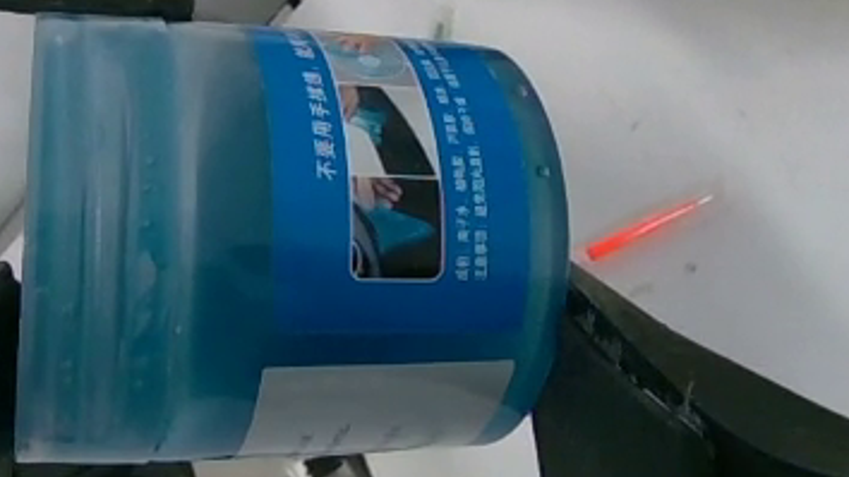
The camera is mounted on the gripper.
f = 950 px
1. What would you say the width of the blue jar seen at column 298, row 248 is, in m?
The physical width of the blue jar seen at column 298, row 248 comes out to 0.068 meters.
2. From this vantage point, how far off is the blue jar seen at column 298, row 248, in m?
The camera sees the blue jar seen at column 298, row 248 at a depth of 0.112 meters.
